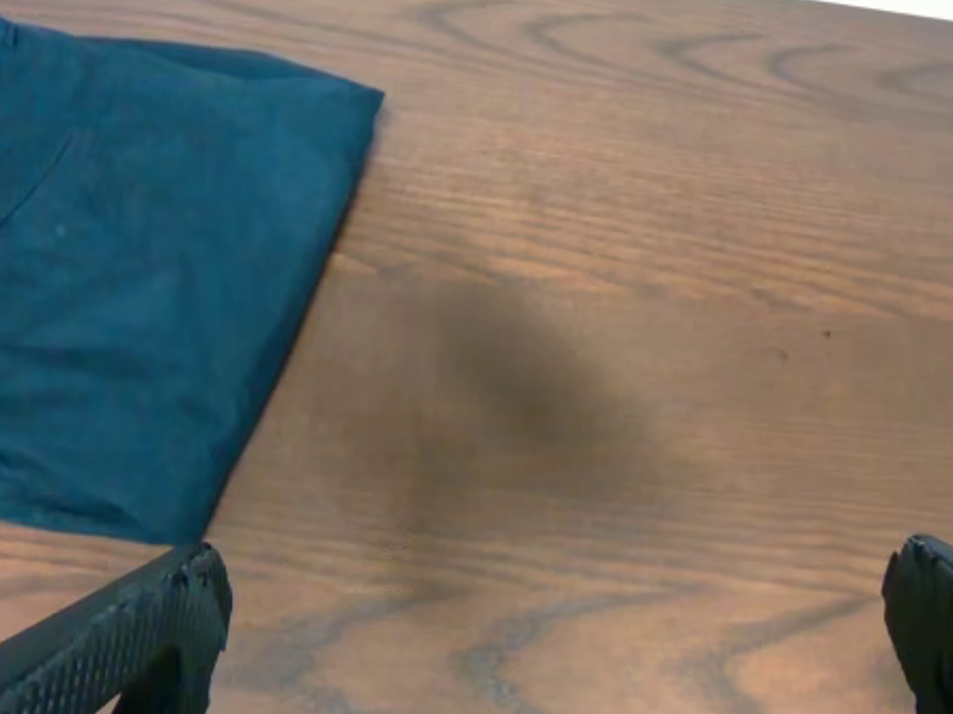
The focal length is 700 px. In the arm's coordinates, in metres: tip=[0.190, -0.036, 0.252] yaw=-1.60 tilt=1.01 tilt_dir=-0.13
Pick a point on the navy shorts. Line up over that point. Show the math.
Navy shorts: pixel (112, 177)
Going straight down, the gripper lands at: (455, 701)
Offset right in the picture ≈ -0.219 m
Offset up in the picture ≈ 0.258 m
Picture right, in the arm's axes = (cos(yaw), sin(yaw)) = (cos(-1.60), sin(-1.60)) = (-0.029, -1.000)
Picture up, in the arm's axes = (-sin(yaw), cos(yaw)) = (1.000, -0.029)
Move = offset right * picture right + offset up * picture up = -0.219 * (-0.029, -1.000) + 0.258 * (1.000, -0.029) = (0.264, 0.212) m
Target = tip + move = (0.190, -0.036) + (0.264, 0.212) = (0.454, 0.176) m
Distance to move = sqrt(0.264^2 + 0.212^2) = 0.339 m
Lined up already (within 0.02 m)? 0.339 >= 0.02, so no
